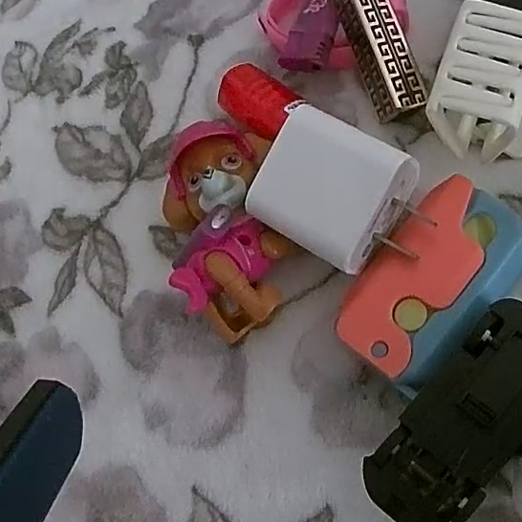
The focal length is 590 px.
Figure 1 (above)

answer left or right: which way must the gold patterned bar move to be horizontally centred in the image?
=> Left.
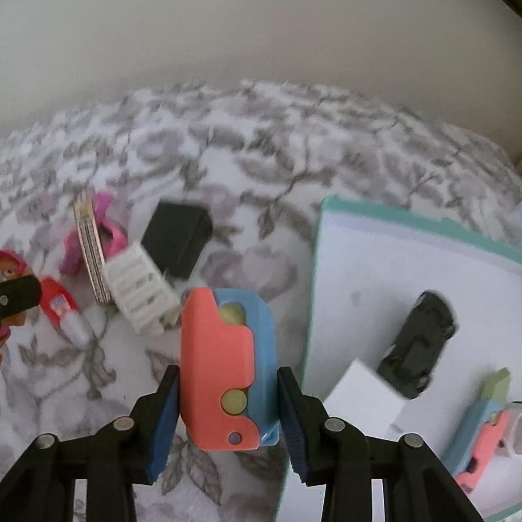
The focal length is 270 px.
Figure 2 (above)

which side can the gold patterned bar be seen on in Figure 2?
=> Left.
